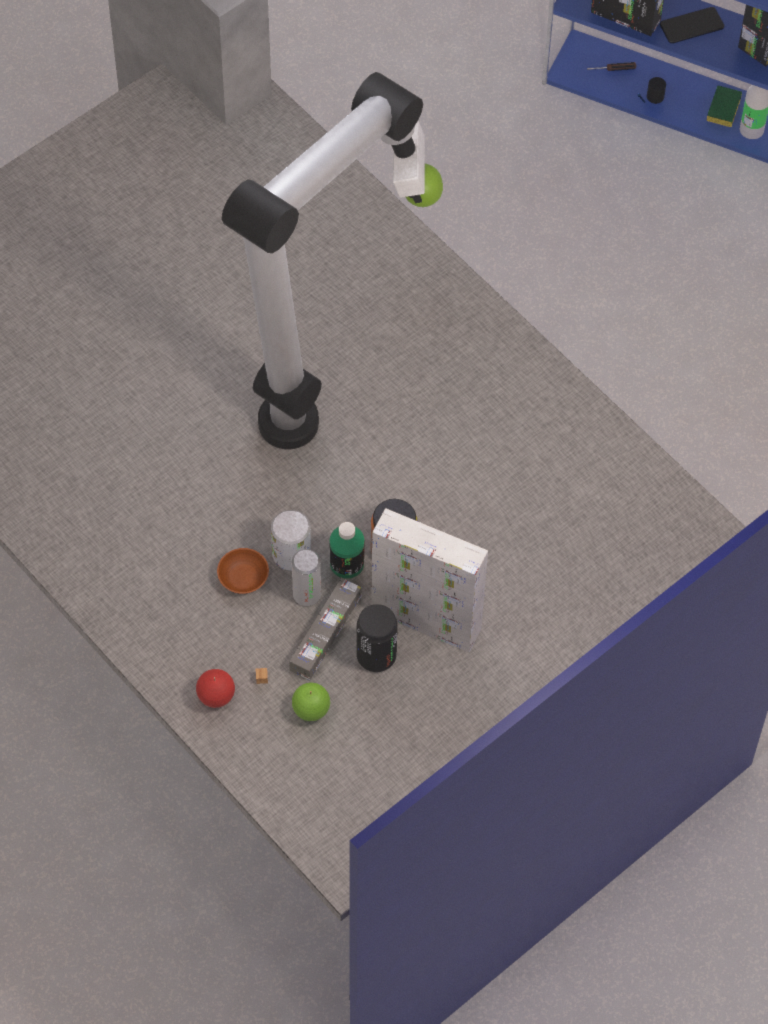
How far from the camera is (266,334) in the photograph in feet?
16.564

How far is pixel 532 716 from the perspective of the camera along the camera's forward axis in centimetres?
466.8

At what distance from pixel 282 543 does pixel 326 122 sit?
1.965m

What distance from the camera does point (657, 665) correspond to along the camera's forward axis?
4.968m

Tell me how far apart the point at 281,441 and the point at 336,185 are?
0.643 metres

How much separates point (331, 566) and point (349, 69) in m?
2.071

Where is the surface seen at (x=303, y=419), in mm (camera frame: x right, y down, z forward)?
(-156, -179, 5361)

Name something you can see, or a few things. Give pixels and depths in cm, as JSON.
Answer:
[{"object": "can", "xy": [306, 577], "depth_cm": 510.7}]

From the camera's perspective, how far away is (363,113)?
497.1 centimetres

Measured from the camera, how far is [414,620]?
5.155 meters

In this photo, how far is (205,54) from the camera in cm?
563.6

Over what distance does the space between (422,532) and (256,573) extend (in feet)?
1.431

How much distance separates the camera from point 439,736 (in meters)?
5.079

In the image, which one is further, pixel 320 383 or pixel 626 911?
pixel 626 911

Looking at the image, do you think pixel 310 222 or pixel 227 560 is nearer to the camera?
pixel 227 560

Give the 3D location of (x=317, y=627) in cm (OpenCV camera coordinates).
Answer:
(-12.3, 21.4, 514.4)

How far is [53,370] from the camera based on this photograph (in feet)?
17.931

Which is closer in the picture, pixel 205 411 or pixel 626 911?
pixel 205 411
